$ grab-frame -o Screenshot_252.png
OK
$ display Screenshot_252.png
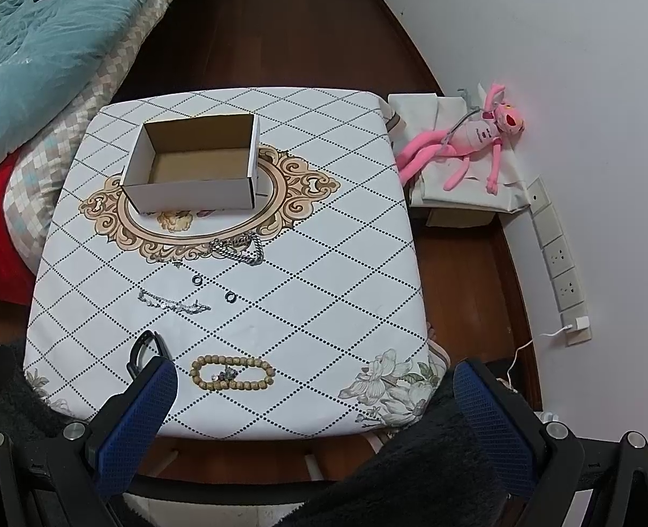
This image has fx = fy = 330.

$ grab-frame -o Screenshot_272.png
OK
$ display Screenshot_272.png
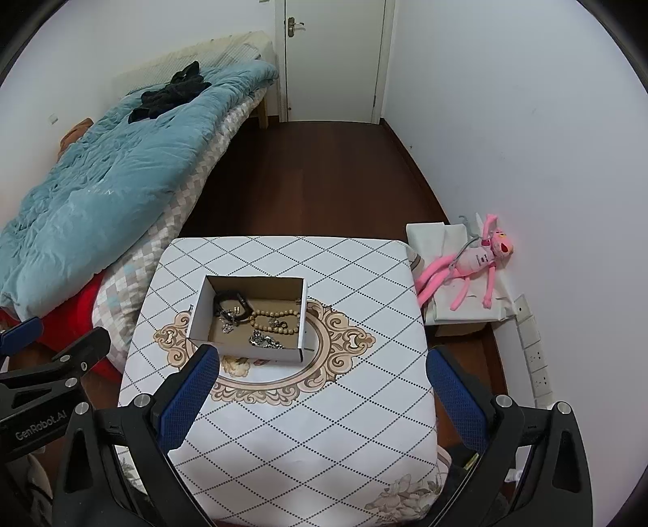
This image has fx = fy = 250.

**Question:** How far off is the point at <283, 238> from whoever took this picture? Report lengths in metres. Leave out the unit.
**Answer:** 0.543

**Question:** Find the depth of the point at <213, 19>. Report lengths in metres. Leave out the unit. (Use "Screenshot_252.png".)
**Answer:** 1.405

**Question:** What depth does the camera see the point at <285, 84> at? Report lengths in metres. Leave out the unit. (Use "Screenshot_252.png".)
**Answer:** 1.198

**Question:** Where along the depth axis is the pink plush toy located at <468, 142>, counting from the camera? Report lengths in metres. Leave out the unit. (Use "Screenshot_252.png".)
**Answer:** 0.828

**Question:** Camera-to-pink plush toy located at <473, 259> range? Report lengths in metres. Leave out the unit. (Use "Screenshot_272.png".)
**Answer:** 0.751

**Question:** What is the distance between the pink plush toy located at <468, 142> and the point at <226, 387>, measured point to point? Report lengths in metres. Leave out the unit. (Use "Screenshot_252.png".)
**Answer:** 0.857

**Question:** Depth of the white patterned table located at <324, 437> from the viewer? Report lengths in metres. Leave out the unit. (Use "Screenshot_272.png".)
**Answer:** 0.322

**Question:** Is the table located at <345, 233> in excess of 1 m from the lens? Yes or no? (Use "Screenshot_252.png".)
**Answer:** no

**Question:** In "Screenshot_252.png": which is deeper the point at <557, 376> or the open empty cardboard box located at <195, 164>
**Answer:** point at <557, 376>

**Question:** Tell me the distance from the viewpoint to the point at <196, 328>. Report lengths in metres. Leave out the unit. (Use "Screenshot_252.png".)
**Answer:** 0.375

